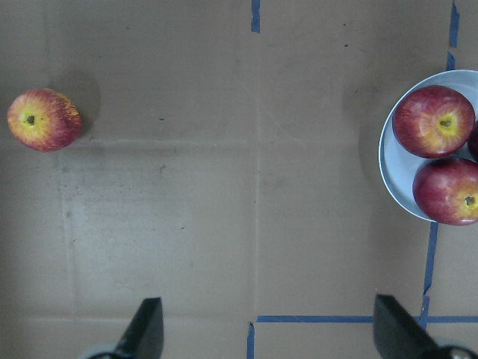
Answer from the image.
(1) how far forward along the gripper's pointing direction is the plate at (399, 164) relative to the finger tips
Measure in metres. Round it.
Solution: ~0.27 m.
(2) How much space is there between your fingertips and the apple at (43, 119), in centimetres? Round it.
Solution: ~33 cm.
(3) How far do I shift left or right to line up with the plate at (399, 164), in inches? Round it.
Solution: 7 in right.
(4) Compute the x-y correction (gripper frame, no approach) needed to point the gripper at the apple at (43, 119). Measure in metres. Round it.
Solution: 0.22 m left, 0.10 m up.
